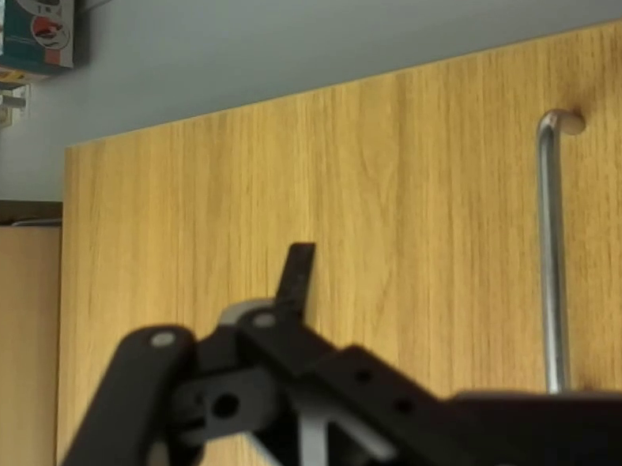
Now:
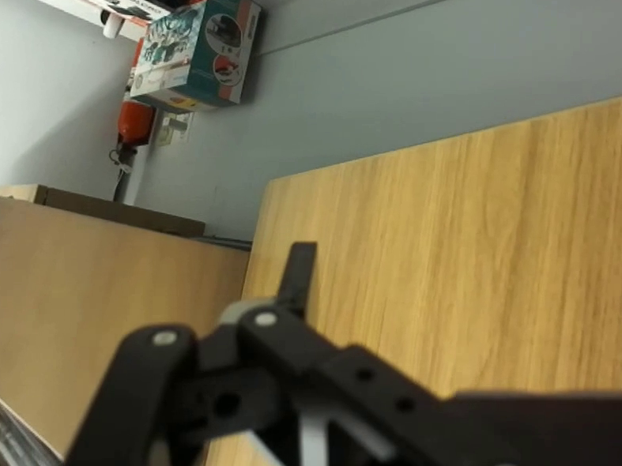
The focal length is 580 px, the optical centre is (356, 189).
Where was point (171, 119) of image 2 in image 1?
[5, 97]
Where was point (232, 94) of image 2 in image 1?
[62, 58]
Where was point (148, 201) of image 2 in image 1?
[1, 190]
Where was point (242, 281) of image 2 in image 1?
[59, 256]
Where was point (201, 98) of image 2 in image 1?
[27, 67]
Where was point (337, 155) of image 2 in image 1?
[184, 106]
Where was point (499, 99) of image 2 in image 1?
[330, 21]
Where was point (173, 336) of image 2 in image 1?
on the gripper
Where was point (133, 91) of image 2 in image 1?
out of view
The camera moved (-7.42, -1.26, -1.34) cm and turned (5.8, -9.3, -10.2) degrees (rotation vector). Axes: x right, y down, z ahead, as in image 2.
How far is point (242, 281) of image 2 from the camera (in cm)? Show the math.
Same point in image 1: (59, 256)
Lens distortion: small
With the camera's turn undone = (59, 256) rotated by (-5.8, 9.3, 10.2) degrees = (155, 267)
Parallax in x = 155 - 242 = -87 px
Pixels from centre = 155 - 356 = -201 px
Depth = (focal length * move right - pixels from centre * move ahead) / parallax = (580 * (-7.42) - (-201) * (-1.34)) / (-87) = (-4303.6 - 269.34) / (-87) = -4572.94 / (-87) = 52.6 cm
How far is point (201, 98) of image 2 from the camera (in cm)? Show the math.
Same point in image 1: (27, 67)
Lens distortion: small
With the camera's turn undone = (27, 67) rotated by (-5.8, 9.3, 10.2) degrees = (165, 90)
Parallax in x = 165 - 201 = -36 px
Pixels from centre = 165 - 356 = -191 px
Depth = (focal length * move right - pixels from centre * move ahead) / parallax = (580 * (-7.42) - (-191) * (-1.34)) / (-36) = (-4303.6 - 255.94) / (-36) = -4559.54 / (-36) = 126.7 cm
